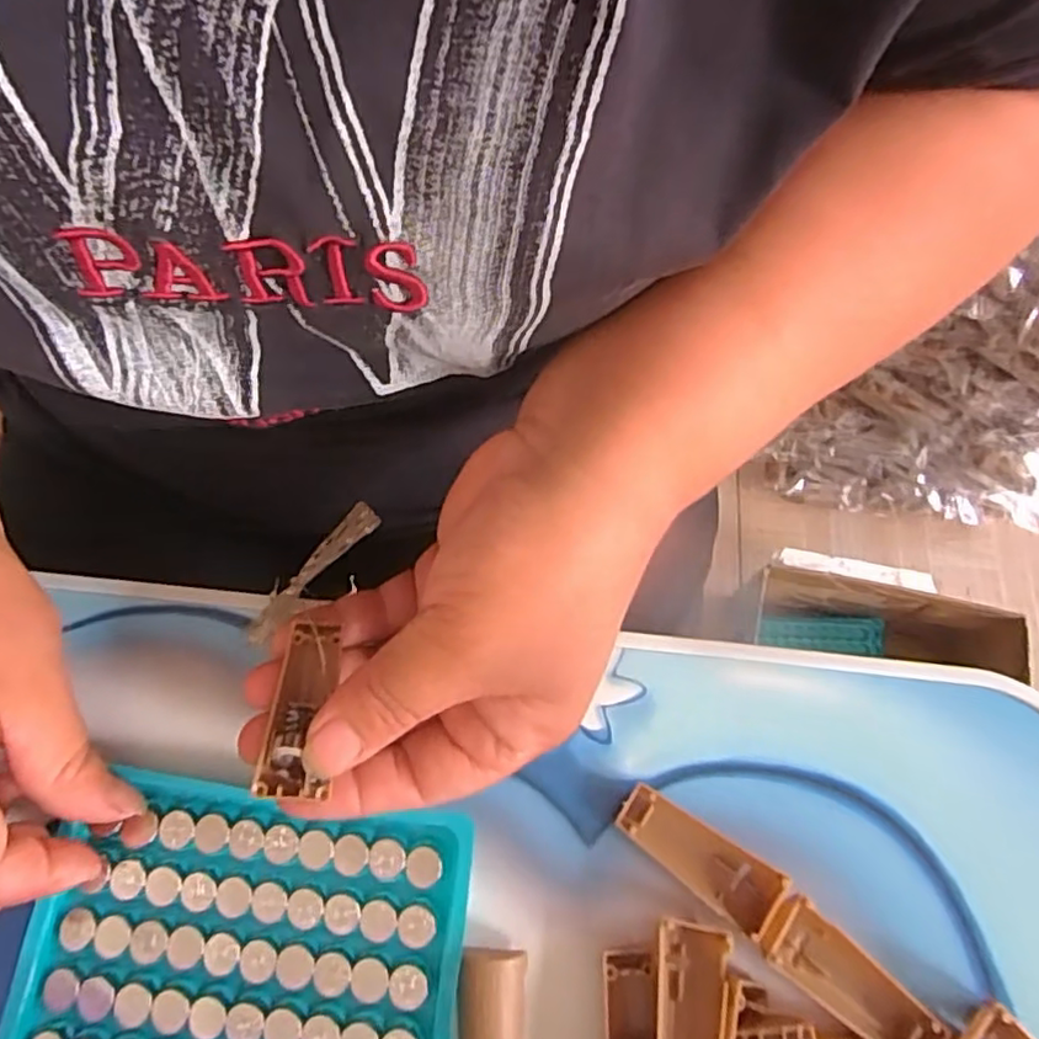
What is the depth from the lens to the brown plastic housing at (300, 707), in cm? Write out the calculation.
Opposite edges: (322, 618), (282, 801)
Actual size parallel to the image plane ≈ 5.4 cm
Size in the image = √((322 - 282)² + (801 - 618)²) = 187 px
Focal length ≈ 720 px
Distance from the camera = focal length × actual size / size in the image = 720 × 5.4 / 187 = 20.8 cm
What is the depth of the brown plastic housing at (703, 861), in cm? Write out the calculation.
Opposite edges: (620, 809), (772, 910)
Actual size parallel to the image plane ≈ 5.6 cm
Size in the image = √((772 - 620)² + (910 - 809)²) = 182 px
Distance from the camera = focal length × actual size / size in the image = 720 × 5.6 / 182 = 22.2 cm
